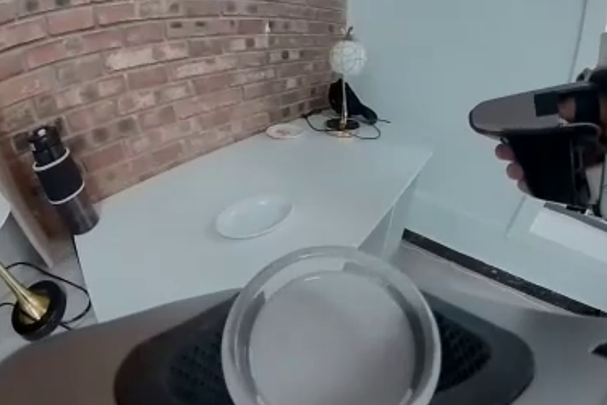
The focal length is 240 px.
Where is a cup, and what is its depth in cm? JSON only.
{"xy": [329, 347], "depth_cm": 8.7}
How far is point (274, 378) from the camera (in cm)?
7.9
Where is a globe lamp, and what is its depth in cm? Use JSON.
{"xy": [348, 57], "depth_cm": 75.9}
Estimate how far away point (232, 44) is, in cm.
71.7
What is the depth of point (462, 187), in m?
1.134
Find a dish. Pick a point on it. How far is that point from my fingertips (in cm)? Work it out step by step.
Where the fingertips would meet: pixel (345, 282), depth ~ 11.0 cm
Dish: pixel (253, 219), depth ~ 52.4 cm
Ahead = object depth - fingertip depth = 52.4 - 11.0 = 41.4 cm
Right of the fingertips ~ -17.5 cm
Down from the fingertips ~ 5.5 cm
Distance = sqrt(ahead**2 + right**2 + down**2) = sqrt(41.4**2 + (-17.5)**2 + 5.5**2) = 45.3 cm
